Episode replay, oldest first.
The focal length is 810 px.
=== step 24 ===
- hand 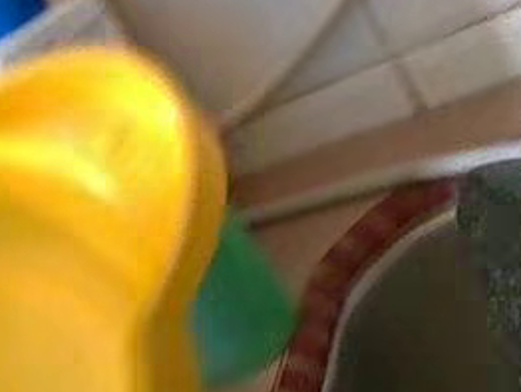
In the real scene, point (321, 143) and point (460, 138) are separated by 3.6 in, point to point.
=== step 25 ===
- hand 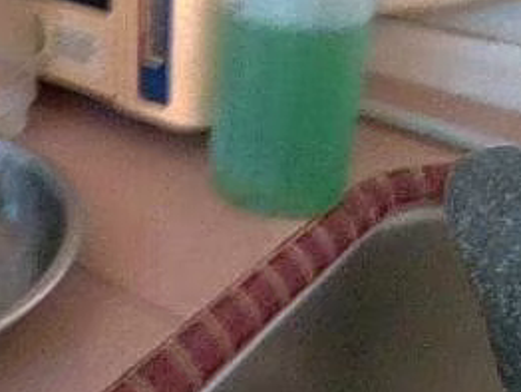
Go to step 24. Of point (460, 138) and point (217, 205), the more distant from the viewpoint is point (460, 138).
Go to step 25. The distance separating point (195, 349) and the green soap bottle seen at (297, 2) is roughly 4.9 in.
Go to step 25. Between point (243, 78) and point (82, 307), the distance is 4.2 in.
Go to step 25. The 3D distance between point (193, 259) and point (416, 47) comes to 8.8 in.
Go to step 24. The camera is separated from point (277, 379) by 12.9 in.
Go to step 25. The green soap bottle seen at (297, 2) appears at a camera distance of 11.1 in.
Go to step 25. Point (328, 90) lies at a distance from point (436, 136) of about 4.6 in.
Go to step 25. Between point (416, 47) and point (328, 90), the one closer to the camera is point (328, 90).
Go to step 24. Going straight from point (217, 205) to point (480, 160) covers 10.8 in.
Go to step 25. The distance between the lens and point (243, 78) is 11.9 in.
